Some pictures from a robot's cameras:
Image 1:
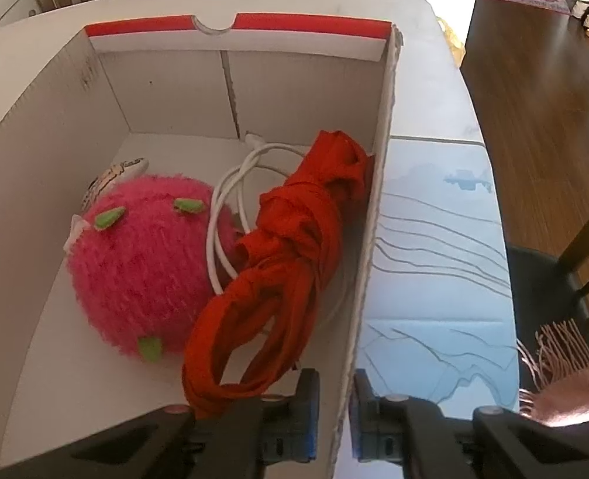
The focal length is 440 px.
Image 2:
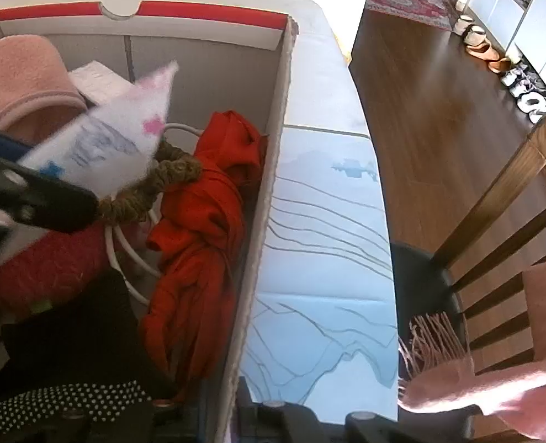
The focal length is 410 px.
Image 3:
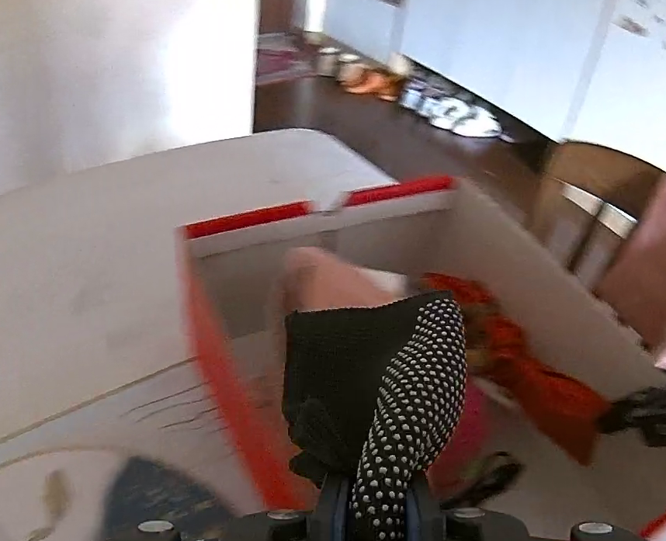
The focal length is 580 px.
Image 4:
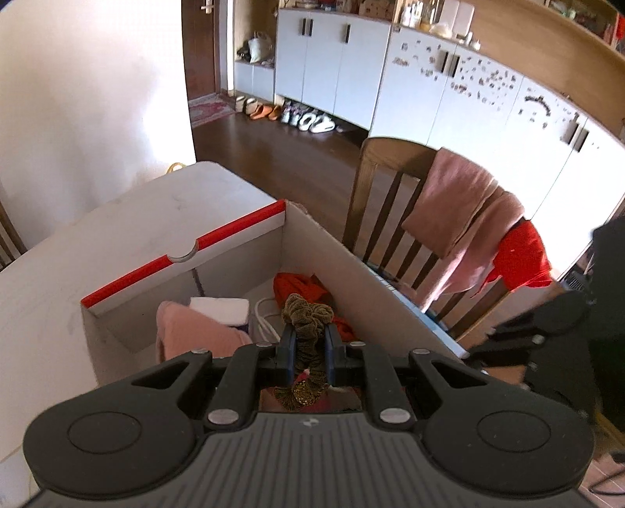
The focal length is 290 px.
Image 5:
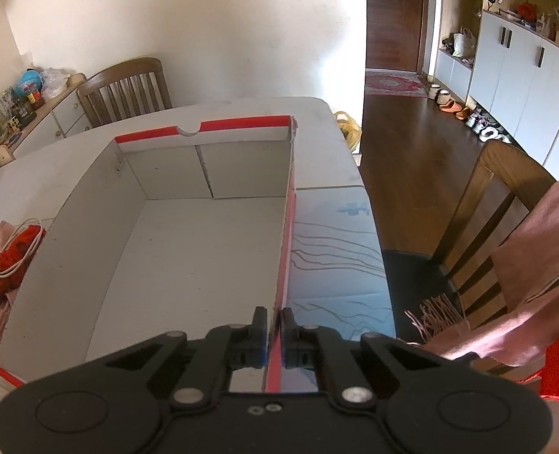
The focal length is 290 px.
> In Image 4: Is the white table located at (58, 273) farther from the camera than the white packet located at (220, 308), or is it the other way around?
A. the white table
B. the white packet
A
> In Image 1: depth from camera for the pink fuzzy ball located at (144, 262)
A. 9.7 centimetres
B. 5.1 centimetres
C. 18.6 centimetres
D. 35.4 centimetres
C
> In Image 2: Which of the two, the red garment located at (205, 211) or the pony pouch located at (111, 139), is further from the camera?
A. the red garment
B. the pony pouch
A
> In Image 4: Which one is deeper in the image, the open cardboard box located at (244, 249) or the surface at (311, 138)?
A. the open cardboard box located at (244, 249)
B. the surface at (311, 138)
B
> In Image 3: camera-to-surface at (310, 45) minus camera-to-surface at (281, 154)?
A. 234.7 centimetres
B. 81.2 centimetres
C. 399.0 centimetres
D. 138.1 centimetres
A
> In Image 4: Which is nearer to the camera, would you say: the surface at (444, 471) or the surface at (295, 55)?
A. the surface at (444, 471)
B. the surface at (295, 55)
A
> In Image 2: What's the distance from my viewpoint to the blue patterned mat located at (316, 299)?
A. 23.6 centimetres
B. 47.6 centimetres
A
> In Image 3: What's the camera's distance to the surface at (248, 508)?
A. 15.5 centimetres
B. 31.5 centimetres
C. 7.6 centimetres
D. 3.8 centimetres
B
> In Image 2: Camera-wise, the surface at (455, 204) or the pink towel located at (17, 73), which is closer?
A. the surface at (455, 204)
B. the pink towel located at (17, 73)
B
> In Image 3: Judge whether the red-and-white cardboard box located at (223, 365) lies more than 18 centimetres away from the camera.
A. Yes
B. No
A
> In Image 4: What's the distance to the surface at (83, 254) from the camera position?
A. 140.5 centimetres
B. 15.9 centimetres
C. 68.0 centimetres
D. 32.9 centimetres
D
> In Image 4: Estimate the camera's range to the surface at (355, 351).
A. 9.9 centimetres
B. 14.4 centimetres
A
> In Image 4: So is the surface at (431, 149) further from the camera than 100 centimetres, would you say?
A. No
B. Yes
A
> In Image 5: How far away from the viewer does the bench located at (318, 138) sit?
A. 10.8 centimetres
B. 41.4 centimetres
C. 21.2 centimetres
B
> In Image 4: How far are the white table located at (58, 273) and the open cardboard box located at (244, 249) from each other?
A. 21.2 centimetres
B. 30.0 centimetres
B
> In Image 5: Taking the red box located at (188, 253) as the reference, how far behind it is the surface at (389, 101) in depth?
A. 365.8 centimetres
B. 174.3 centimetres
B
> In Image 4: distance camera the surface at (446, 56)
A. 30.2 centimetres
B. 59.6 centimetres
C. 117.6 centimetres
C
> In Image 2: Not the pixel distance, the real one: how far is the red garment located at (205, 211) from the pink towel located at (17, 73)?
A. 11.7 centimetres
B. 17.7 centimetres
A
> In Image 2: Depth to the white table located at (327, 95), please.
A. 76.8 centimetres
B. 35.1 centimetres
B
